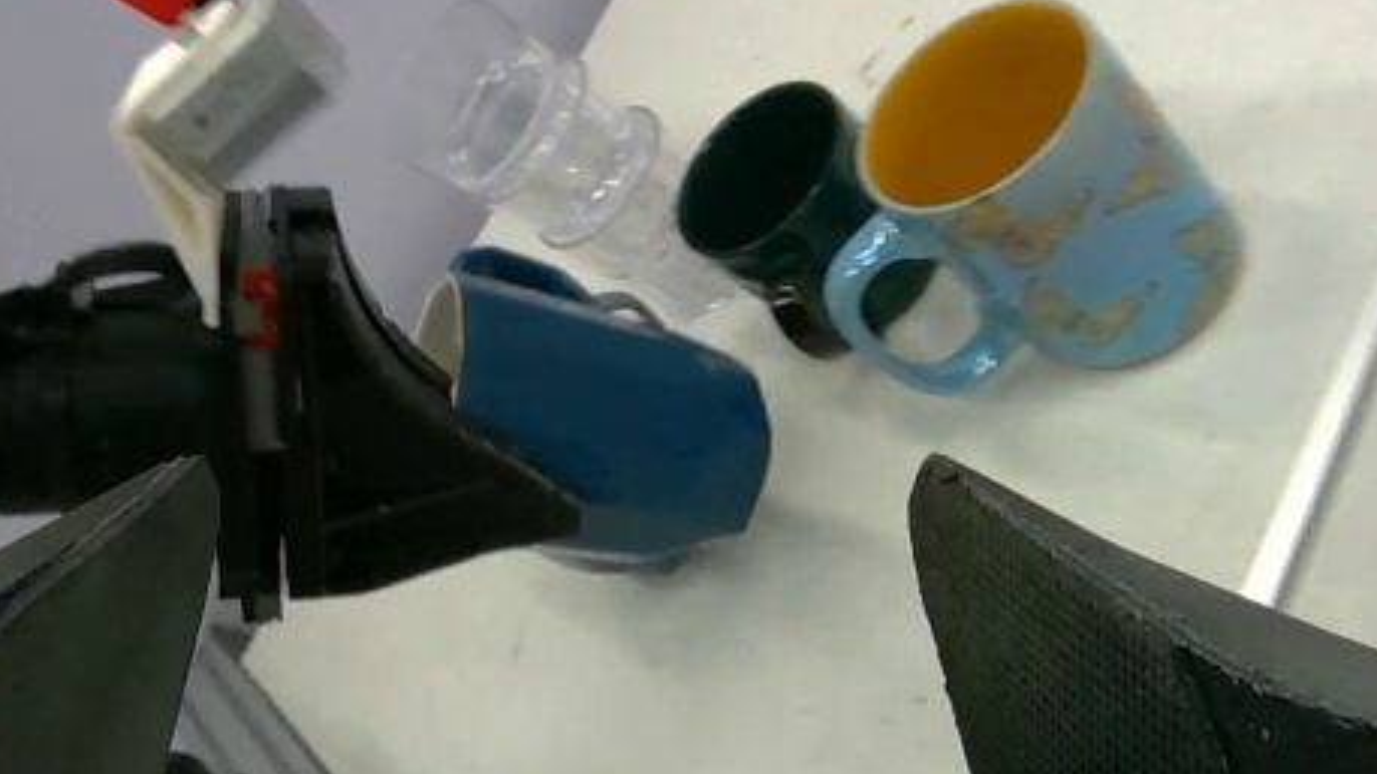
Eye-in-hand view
A curtain drawn across the picture starting from the right side would cover which first, the dark blue mug at (x=613, y=405) or the light blue mug at (x=1068, y=203)?
the light blue mug

If the light blue mug at (x=1068, y=203) were pushed toward the left edge of the photo, would it get horizontally farther from the dark blue mug at (x=613, y=405)?
no

In a Cartesian frame with y pointing up over the image, would subtracting the y of the dark blue mug at (x=613, y=405) from the y of the light blue mug at (x=1068, y=203) give a positive or negative number?
positive

